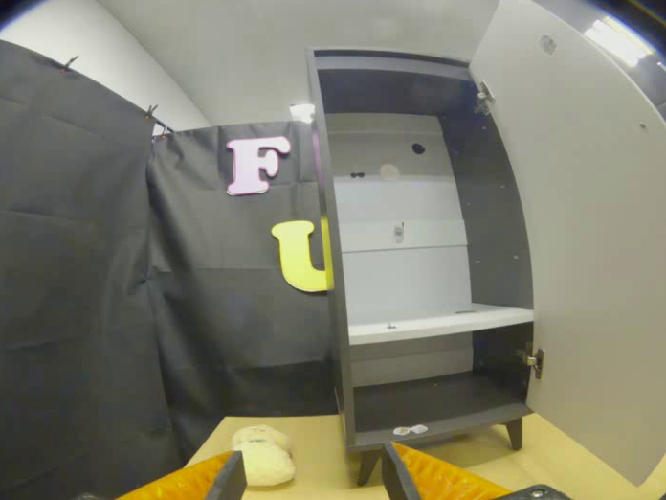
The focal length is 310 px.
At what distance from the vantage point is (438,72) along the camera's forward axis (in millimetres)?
573

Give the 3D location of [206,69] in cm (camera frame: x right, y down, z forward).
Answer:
(-102.7, -185.5, 210.2)

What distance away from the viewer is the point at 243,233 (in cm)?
112.3

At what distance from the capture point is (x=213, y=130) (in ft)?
4.049

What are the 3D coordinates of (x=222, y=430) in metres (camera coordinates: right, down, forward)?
(-0.318, 0.596, 0.714)

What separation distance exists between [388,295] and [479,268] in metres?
0.248

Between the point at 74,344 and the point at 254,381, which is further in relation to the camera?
the point at 254,381

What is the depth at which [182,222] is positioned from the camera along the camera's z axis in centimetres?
108.1

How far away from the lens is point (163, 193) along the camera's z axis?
1098 millimetres

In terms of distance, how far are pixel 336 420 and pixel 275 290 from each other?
0.538 metres

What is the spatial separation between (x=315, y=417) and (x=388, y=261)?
56.1cm

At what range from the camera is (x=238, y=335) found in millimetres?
1004

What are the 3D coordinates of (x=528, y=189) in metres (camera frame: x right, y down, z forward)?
(0.371, -0.142, 0.491)

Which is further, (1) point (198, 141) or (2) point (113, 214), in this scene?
(1) point (198, 141)

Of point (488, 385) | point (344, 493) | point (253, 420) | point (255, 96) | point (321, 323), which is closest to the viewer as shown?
point (344, 493)

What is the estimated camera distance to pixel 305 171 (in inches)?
49.48

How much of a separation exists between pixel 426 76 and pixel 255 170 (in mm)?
858

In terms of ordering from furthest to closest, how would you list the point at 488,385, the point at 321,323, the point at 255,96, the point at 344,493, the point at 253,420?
the point at 255,96
the point at 321,323
the point at 253,420
the point at 488,385
the point at 344,493

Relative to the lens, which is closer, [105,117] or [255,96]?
[105,117]

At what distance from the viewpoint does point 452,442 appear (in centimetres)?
55.7

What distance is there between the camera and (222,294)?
102.2cm

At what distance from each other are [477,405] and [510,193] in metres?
0.494

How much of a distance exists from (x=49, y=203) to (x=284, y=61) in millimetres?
2344
